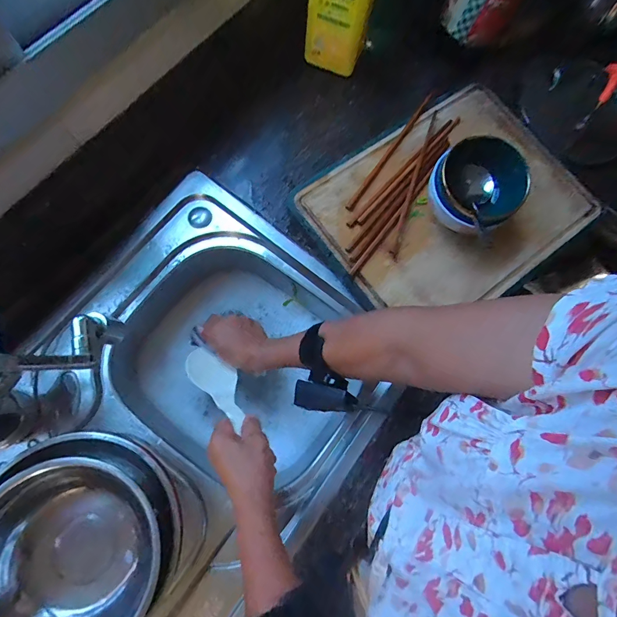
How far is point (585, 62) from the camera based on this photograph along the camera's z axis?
50.8 centimetres

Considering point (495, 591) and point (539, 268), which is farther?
point (539, 268)

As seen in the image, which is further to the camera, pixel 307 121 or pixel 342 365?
pixel 307 121

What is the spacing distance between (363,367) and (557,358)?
188 mm

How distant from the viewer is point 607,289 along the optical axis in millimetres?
202

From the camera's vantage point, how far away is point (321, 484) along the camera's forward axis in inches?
17.88

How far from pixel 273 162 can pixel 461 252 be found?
12.23 inches

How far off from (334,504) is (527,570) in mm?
280

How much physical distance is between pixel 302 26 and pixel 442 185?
333 mm

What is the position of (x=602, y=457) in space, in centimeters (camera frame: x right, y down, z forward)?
(14.1, 7.2, 17.0)

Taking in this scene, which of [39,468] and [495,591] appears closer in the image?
[495,591]

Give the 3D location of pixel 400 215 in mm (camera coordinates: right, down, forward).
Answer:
(129, -130, 495)

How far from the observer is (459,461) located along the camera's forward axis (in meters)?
0.25

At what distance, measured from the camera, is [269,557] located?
0.31 meters

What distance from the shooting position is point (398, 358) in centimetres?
33.3

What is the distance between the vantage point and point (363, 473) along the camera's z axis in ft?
1.47

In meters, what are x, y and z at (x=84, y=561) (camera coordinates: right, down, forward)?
(-0.240, 0.271, 0.379)

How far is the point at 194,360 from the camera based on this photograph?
0.49 meters

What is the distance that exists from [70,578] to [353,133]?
67.5 centimetres

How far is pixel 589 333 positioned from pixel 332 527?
0.36 meters

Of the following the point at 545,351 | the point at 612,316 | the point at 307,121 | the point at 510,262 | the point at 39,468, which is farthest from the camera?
the point at 307,121

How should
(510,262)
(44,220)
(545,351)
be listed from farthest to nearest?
(510,262) → (44,220) → (545,351)

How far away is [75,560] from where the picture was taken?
14.90 inches
